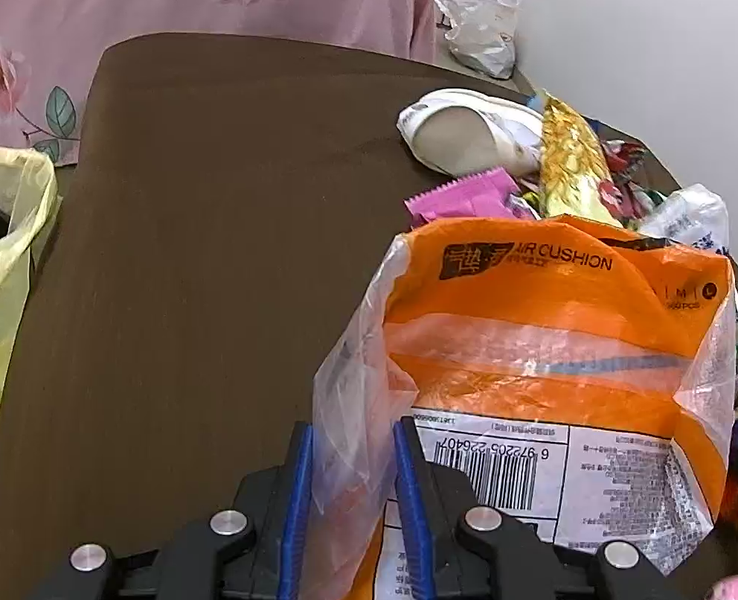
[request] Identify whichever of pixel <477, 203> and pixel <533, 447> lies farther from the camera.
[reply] pixel <477, 203>
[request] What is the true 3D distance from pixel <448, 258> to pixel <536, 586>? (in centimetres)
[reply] roughly 9.0 centimeters
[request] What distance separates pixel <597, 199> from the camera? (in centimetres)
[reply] roughly 19.8 centimeters
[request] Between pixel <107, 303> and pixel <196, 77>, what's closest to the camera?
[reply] pixel <107, 303>
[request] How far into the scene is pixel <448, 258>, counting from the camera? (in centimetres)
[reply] roughly 12.8 centimeters
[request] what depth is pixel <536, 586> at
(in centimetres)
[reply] roughly 5.8 centimeters
